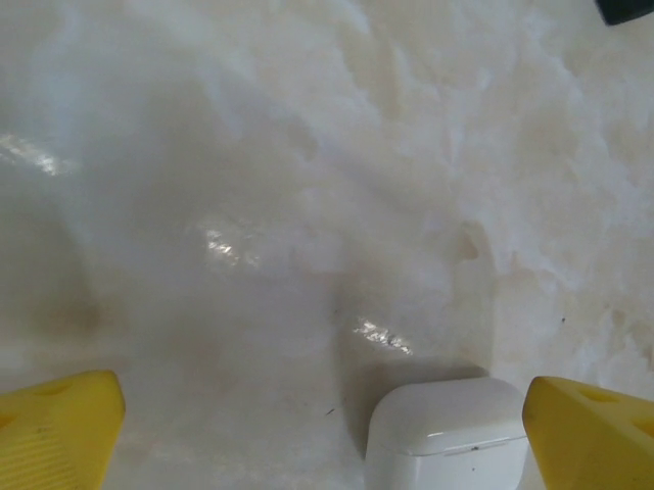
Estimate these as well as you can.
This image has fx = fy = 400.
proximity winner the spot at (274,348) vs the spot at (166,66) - the spot at (166,66)
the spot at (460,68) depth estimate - 12.8 centimetres
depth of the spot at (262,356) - 11.5 centimetres
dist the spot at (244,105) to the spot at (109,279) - 5.5 centimetres
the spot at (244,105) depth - 10.4 centimetres
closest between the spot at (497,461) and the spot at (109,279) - the spot at (109,279)
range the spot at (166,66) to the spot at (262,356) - 8.0 centimetres
